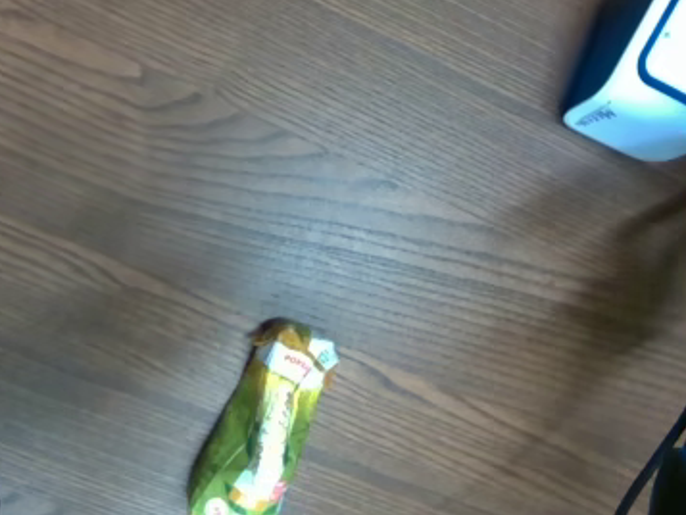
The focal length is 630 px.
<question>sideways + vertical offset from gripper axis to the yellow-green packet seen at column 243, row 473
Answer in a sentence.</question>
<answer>It's 4.3 cm to the left and 20.8 cm down.</answer>
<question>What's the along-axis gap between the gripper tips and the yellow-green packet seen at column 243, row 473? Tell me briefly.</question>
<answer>Roughly 21.2 cm.</answer>
